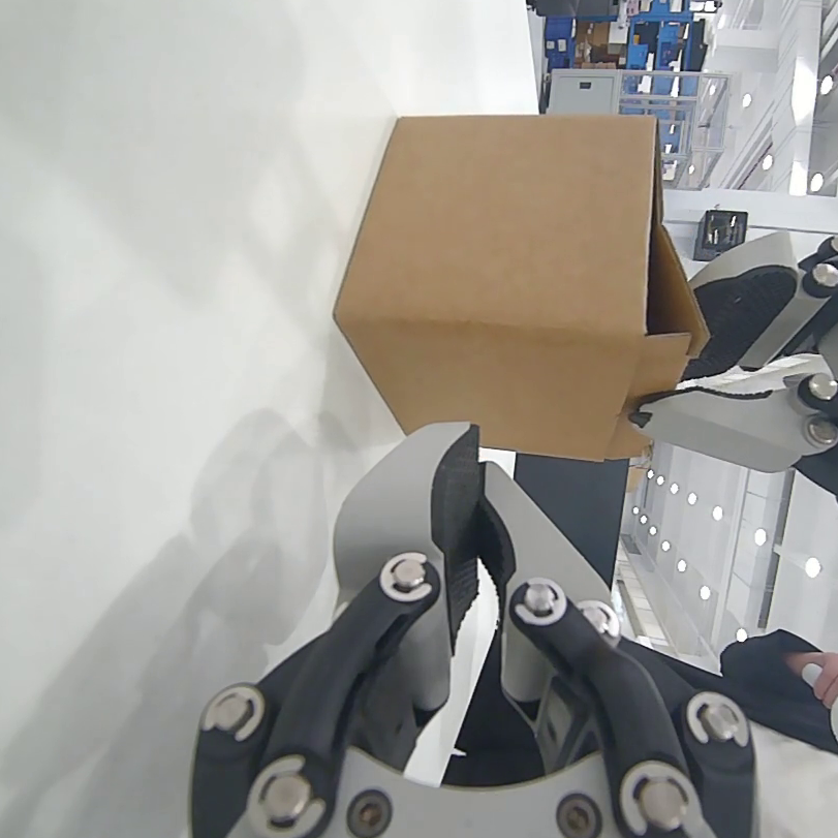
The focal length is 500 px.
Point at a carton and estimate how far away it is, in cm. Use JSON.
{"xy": [502, 280], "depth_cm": 12.8}
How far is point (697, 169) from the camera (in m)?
5.887
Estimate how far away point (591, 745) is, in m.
0.070
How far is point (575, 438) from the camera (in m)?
0.171
